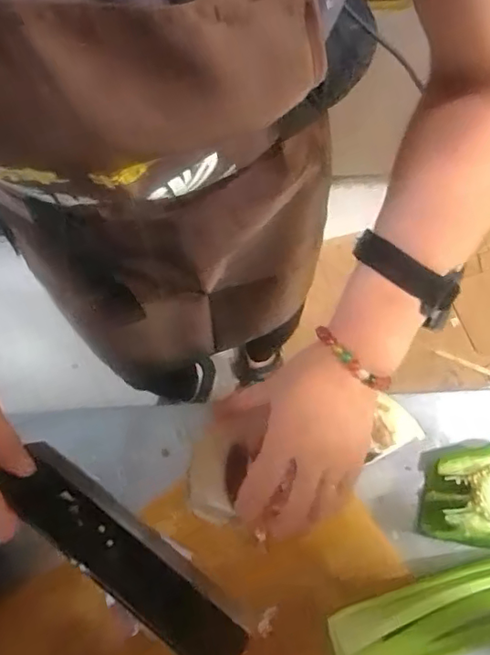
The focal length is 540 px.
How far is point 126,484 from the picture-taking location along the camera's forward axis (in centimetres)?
50.6

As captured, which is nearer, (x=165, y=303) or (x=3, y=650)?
(x=3, y=650)

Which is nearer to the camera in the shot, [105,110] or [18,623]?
[105,110]

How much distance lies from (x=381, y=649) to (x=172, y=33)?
0.422 meters

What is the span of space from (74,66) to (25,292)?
4.997 ft

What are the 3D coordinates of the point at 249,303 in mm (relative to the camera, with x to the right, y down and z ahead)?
(10, -33, 764)

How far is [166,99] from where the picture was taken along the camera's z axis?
239 millimetres

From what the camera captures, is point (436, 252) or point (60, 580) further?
point (60, 580)

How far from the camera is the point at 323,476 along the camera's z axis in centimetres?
37.8

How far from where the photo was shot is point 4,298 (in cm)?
160.8

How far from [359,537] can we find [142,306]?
0.362 m

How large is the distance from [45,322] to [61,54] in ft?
4.943

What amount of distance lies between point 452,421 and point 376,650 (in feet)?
0.669

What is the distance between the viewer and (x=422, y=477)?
48.0 cm

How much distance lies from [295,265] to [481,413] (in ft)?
0.945

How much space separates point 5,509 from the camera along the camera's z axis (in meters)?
0.336

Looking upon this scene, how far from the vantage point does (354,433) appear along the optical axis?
1.228 ft

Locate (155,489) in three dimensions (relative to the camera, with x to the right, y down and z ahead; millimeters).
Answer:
(-77, 144, 500)

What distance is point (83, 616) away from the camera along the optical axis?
1.493ft

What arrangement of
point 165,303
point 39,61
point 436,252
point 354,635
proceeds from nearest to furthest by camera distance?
1. point 39,61
2. point 436,252
3. point 354,635
4. point 165,303

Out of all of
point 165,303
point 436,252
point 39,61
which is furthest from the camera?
point 165,303

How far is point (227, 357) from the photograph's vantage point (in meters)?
1.375

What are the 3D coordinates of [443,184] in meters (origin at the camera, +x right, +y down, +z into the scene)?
(0.123, -0.088, 0.324)
